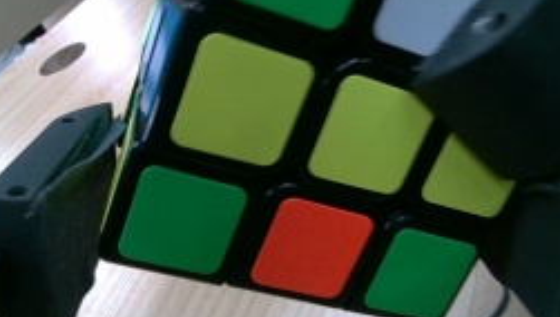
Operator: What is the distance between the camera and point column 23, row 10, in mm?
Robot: Estimated at 1521 mm.
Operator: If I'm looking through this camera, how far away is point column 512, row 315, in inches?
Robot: Approximately 6.2 in.
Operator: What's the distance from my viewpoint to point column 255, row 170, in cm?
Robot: Approximately 8.0 cm.
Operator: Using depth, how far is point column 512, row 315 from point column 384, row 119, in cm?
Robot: ~10.7 cm
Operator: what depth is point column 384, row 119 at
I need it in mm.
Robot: 82 mm or so.
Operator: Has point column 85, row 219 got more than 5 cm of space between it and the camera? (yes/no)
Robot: Yes.
